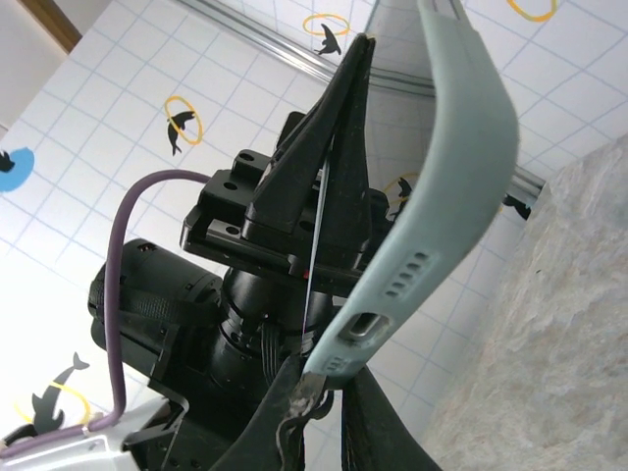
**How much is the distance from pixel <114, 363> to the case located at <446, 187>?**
Around 0.231 meters, point to point.

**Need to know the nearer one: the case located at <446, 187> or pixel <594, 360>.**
Pretty sure it's the case located at <446, 187>.

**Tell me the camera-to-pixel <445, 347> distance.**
It's roughly 0.700 meters from the lens.

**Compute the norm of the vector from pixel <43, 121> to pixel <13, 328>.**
Approximately 0.397 meters.

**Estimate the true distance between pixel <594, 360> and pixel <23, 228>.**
Around 0.899 meters, point to point.

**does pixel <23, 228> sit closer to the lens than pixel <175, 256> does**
no

